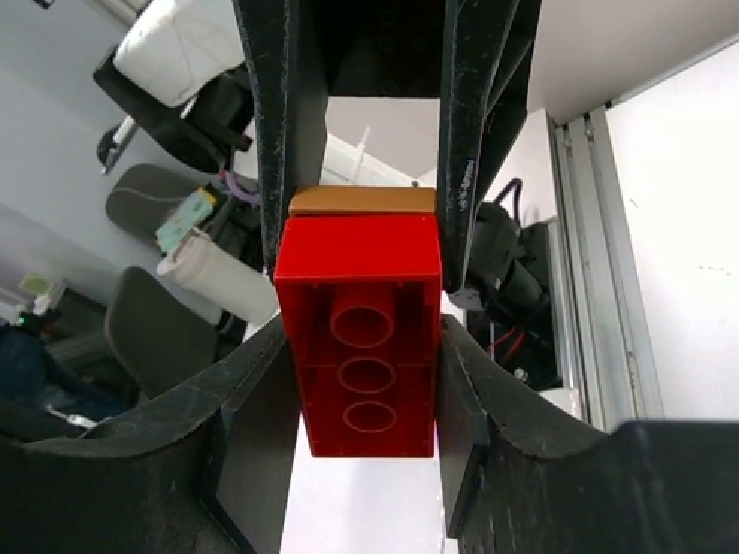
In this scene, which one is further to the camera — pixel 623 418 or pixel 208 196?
pixel 208 196

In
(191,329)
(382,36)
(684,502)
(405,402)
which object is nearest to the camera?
(684,502)

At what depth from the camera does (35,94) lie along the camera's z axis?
2534 millimetres

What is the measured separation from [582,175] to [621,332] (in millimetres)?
215

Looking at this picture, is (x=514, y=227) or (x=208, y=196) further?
(x=208, y=196)

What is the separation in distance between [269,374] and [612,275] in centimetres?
51.8

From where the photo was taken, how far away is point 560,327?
0.563 meters

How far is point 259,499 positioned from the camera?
0.339ft

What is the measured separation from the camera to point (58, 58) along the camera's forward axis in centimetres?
253.6

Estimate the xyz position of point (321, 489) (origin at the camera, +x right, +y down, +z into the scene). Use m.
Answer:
(-0.056, 0.249, 0.703)

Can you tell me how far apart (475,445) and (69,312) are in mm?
3069

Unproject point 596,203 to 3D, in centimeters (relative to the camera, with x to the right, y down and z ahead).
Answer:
(24.5, -7.9, 62.0)

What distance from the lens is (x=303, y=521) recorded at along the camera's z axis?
69.6 cm

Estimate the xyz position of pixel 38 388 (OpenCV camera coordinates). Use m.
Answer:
(-1.242, 0.418, 2.251)

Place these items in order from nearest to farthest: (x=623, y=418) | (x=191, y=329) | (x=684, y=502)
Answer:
(x=684, y=502) < (x=623, y=418) < (x=191, y=329)

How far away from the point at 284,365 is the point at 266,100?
5.8cm

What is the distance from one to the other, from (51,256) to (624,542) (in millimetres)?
3115

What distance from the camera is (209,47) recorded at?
1.193 ft

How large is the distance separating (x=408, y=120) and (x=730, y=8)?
16.04 inches

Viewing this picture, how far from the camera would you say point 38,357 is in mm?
2277

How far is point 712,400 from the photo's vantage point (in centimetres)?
43.5

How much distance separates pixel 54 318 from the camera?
267.1 cm

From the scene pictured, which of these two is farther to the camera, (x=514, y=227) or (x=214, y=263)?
(x=214, y=263)
